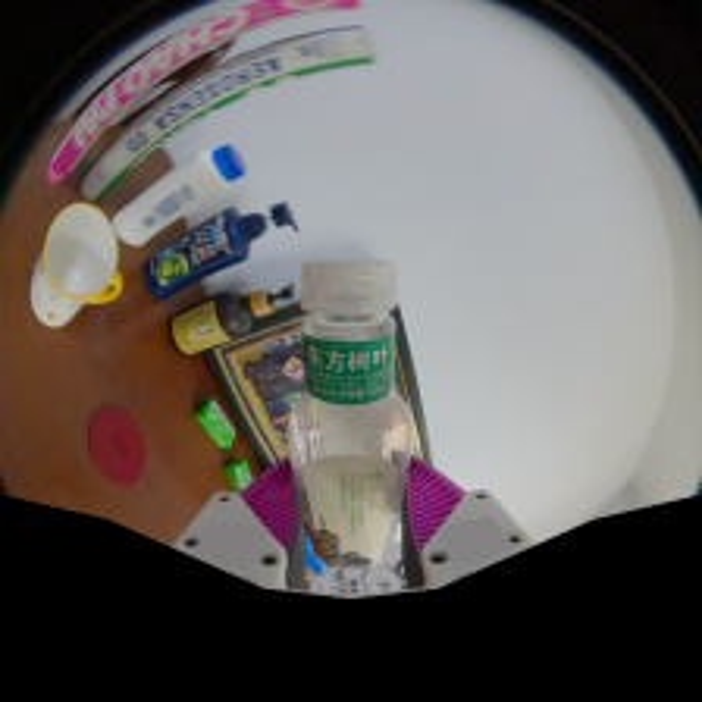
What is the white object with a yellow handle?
A mug
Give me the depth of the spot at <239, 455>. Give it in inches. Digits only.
17.4
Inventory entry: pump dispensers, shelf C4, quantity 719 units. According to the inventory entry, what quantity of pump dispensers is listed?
The entry lists 719 units of pump dispensers.
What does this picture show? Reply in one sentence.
A gripper holds a clear plastic bottle with a green label, with a mug, several other bottles, a framed picture and some small items in view behind it.
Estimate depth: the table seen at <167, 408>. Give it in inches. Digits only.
12.1
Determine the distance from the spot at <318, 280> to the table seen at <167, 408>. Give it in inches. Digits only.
13.5
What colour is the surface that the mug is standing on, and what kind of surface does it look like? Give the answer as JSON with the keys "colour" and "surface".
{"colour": "brown", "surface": "tabletop"}
